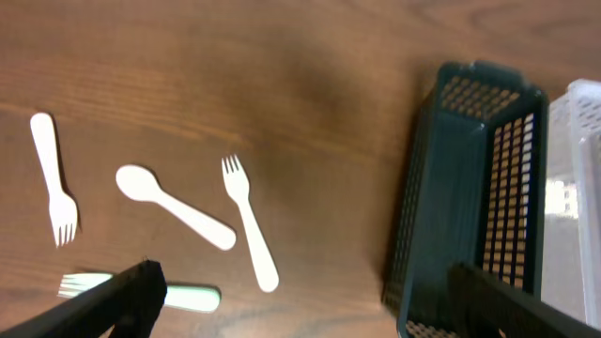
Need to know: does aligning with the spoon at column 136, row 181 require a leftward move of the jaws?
Yes.
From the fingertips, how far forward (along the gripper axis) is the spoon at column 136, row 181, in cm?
23.8 centimetres.
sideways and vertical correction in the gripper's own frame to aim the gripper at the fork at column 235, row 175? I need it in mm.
80 millimetres left, 94 millimetres down.
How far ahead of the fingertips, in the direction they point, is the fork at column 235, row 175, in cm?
25.2 centimetres.
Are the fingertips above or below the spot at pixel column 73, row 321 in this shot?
Above.
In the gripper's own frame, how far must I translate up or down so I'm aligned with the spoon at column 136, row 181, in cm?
9.6 centimetres down.
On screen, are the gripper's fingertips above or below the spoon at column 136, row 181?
Below.
